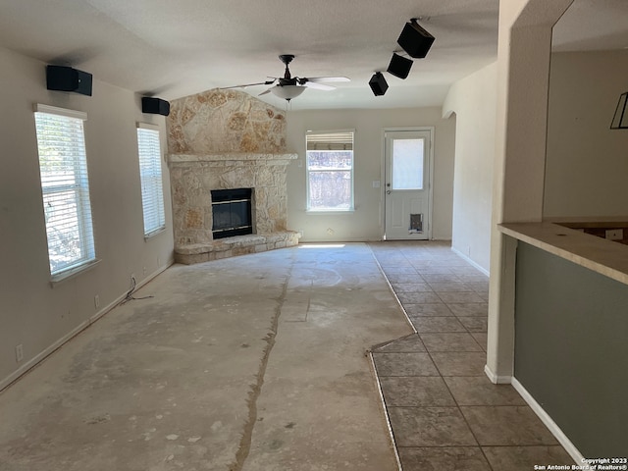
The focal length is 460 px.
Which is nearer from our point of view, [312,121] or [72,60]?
[72,60]

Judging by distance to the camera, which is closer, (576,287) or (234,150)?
(576,287)

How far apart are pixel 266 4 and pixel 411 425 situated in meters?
2.89

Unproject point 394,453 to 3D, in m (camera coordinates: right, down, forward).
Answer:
(0.41, 1.10, 2.32)

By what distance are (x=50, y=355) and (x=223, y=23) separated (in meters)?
2.96

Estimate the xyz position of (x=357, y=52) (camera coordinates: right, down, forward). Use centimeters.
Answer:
(45, -190, 476)

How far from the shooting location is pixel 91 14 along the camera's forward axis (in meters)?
3.28

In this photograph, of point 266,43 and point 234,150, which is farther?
point 234,150

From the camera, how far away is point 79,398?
295cm

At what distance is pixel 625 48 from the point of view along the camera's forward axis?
4.50 m

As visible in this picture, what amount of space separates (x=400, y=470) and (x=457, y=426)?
19.9 inches

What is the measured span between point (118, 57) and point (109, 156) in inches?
40.1

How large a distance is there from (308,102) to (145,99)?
2.98 metres

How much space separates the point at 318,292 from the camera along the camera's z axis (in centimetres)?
520

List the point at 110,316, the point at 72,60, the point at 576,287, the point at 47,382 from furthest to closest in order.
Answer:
the point at 110,316 → the point at 72,60 → the point at 47,382 → the point at 576,287

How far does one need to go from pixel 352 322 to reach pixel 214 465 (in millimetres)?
2175

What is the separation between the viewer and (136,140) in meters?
5.48

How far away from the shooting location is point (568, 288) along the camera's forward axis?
2256 mm

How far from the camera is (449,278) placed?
568 cm

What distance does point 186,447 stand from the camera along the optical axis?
95.0 inches

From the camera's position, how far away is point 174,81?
5.74 metres

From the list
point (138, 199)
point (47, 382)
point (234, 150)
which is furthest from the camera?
point (234, 150)

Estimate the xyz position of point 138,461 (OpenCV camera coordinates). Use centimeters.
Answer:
(-88, 114, 231)
